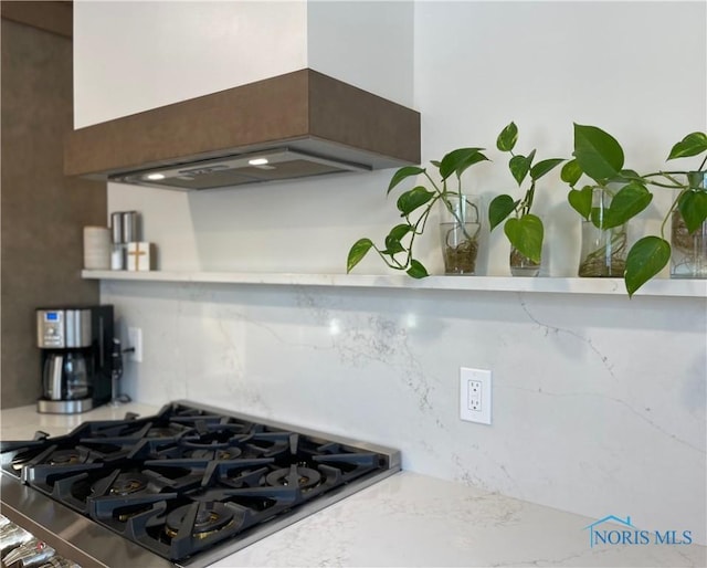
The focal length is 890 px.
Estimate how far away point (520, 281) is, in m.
1.833
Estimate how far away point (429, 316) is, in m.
2.102
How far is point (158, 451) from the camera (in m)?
2.220
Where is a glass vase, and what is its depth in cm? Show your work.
Pixel: (688, 241)
Opposite edges: (686, 277), (695, 171)
Size in pixels = sqrt((695 - 686)^2 + (277 - 171)^2) = 106 px
Physical size ≈ 20.3 cm
Depth = focal length * physical size / size in pixels = 890 * 20.3 / 106 = 170.4 cm
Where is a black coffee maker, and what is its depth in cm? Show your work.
Pixel: (74, 358)
Opposite edges: (71, 413), (78, 307)
Size in pixels = sqrt((78 - 71)^2 + (413 - 307)^2) = 106 px
Physical size ≈ 32.3 cm
Depth = focal length * physical size / size in pixels = 890 * 32.3 / 106 = 271.2 cm
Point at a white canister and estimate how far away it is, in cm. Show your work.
Pixel: (96, 248)
Opposite edges: (96, 227), (97, 269)
Size in pixels = sqrt((97 - 96)^2 + (269 - 227)^2) = 42 px
Physical size ≈ 13.6 cm
Depth = focal length * physical size / size in pixels = 890 * 13.6 / 42 = 288.2 cm
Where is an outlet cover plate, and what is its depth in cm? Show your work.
Pixel: (475, 395)
Opposite edges: (473, 369), (477, 422)
Size in pixels = sqrt((477 - 473)^2 + (422 - 369)^2) = 53 px
Physical size ≈ 12.1 cm
Depth = focal length * physical size / size in pixels = 890 * 12.1 / 53 = 203.2 cm
